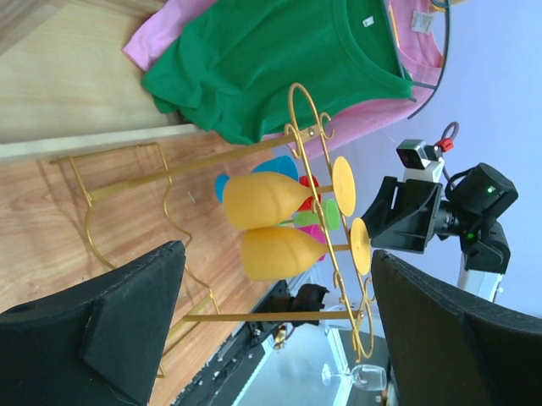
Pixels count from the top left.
* **depth to the point at x=491, y=148:** 77.4 cm
* **the point at x=129, y=193 camera depth:** 53.1 cm
* **the point at x=150, y=74 camera range:** 56.7 cm
* **distance from camera to the point at x=524, y=362:** 5.4 cm
* **sensor-to-point at x=354, y=255 distance:** 40.5 cm
* **distance from camera to the point at x=391, y=115:** 66.1 cm
